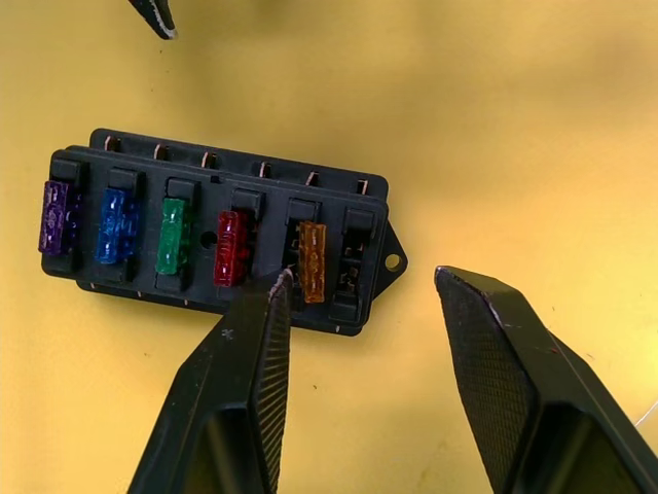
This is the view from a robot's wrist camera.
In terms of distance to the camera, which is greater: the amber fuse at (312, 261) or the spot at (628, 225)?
the spot at (628, 225)
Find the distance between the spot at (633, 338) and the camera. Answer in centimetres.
13.5 centimetres
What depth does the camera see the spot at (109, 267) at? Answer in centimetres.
11.5 centimetres
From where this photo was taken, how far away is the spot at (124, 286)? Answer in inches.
4.6 inches
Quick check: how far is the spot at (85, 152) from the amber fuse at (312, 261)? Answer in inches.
2.9 inches
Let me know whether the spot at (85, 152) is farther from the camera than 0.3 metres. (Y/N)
N
